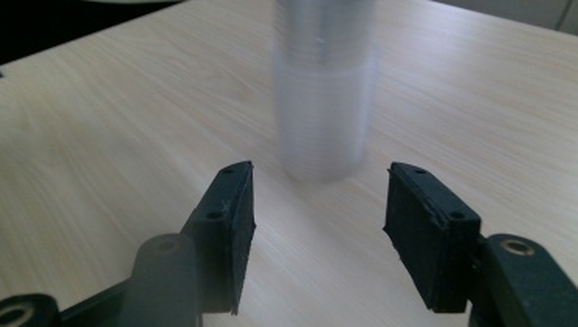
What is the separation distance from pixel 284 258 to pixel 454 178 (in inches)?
5.63

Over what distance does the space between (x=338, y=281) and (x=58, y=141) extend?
28.3 cm

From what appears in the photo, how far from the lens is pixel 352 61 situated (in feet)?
0.64

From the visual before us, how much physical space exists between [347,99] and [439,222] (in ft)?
0.48

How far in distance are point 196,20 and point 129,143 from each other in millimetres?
267

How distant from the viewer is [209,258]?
73 mm

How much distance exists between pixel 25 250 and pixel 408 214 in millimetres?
259

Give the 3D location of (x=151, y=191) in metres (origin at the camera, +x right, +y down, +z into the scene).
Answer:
(-0.107, 0.022, 0.262)

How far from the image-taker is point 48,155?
0.30 m

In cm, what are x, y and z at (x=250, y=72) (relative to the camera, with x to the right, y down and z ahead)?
(-4.4, -10.3, 38.1)

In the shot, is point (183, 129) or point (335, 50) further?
point (183, 129)

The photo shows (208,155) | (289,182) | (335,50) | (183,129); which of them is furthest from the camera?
(183,129)

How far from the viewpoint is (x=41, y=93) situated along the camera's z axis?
37.4 centimetres

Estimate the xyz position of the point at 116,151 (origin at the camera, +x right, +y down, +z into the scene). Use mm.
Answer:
(-152, -11, 298)

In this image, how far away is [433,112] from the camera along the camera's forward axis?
0.31 meters

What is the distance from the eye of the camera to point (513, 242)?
0.07 metres

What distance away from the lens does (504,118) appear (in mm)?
301

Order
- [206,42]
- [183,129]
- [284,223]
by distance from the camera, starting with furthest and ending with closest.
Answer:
1. [206,42]
2. [183,129]
3. [284,223]

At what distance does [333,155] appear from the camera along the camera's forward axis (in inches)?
9.49

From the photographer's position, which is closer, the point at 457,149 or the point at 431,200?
the point at 431,200

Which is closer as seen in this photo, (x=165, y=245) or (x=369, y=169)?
(x=165, y=245)

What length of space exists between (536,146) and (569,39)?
22.5 cm

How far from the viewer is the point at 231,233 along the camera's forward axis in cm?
7.3
